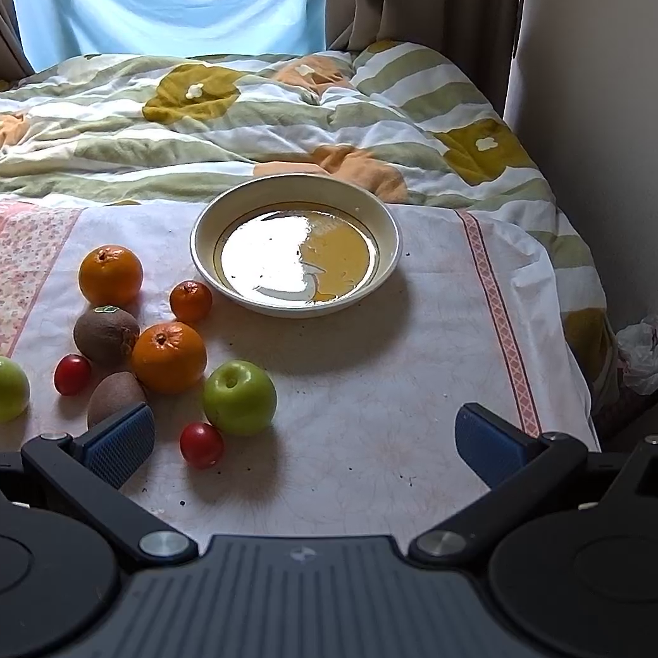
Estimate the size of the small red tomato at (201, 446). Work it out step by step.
Physical span ~ 3.4 cm
Opposite edges: (190, 423), (212, 466)
Span in pixels = sqrt((212 - 190)**2 + (466 - 423)**2) = 48 px
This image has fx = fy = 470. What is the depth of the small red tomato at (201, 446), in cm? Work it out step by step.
Distance = focal length * physical span / span in pixels = 470 * 3.4 / 48 = 33.3 cm
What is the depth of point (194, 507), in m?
0.30
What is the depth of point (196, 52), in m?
1.50
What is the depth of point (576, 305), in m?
0.64
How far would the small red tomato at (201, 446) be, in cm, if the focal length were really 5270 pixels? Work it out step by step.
Distance = focal length * physical span / span in pixels = 5270 * 3.4 / 48 = 373.3 cm
